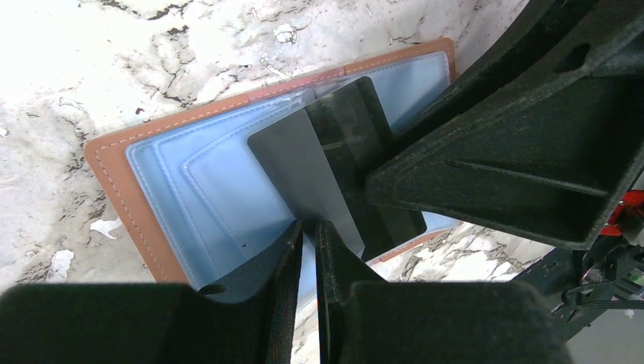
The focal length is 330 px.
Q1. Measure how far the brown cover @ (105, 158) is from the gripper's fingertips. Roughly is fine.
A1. 8 cm away.

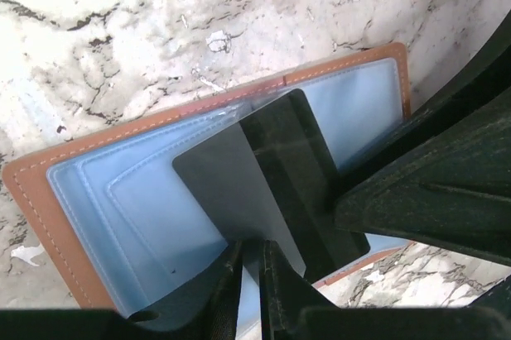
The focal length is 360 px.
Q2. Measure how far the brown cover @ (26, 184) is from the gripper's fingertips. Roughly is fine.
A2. 8 cm away.

